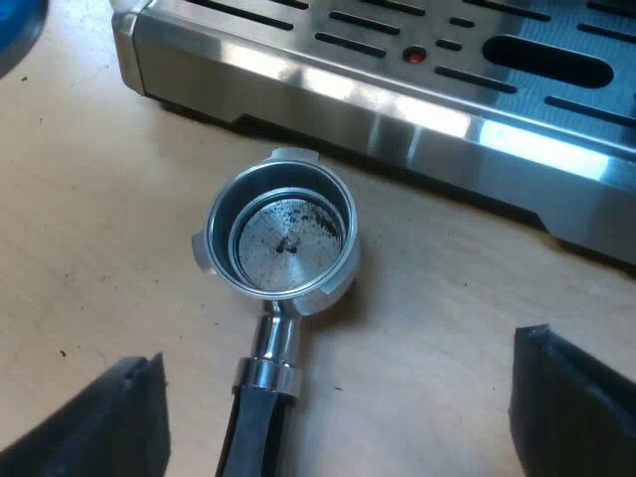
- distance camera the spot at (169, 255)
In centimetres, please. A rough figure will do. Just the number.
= 30
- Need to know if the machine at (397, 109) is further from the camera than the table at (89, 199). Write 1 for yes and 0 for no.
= 0
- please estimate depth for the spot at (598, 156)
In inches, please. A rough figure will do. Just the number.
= 9
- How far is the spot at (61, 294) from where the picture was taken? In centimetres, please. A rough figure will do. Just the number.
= 30
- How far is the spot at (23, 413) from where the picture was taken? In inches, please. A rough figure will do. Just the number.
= 11
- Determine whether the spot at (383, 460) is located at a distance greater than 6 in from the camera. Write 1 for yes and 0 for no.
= 1
